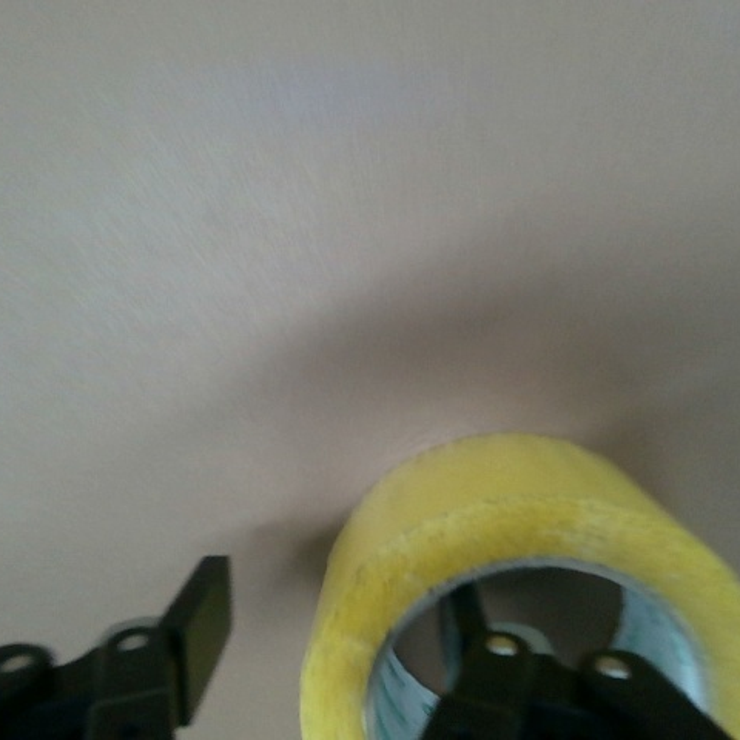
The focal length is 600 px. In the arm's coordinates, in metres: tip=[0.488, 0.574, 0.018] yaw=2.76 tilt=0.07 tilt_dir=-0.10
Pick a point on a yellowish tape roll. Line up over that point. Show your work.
Yellowish tape roll: at (477, 507)
Going straight down, the gripper lands at: (337, 589)
Offset right in the image ~ 0.035 m
Offset up in the image ~ 0.034 m
Image right, in the arm's axes = (cos(yaw), sin(yaw)) = (cos(2.76), sin(2.76)) = (-0.928, 0.372)
Image up, in the arm's axes = (-sin(yaw), cos(yaw)) = (-0.372, -0.928)
Move = offset right * image right + offset up * image up = 0.035 * (-0.928, 0.372) + 0.034 * (-0.372, -0.928) = (-0.045, -0.019) m
Goal = tip + move = (0.488, 0.574) + (-0.045, -0.019) = (0.443, 0.555) m
Length of the move = sqrt((-0.045)**2 + (-0.019)**2) = 0.049 m
Lined up before the move (within 0.02 m)? 0.049 >= 0.02, so no
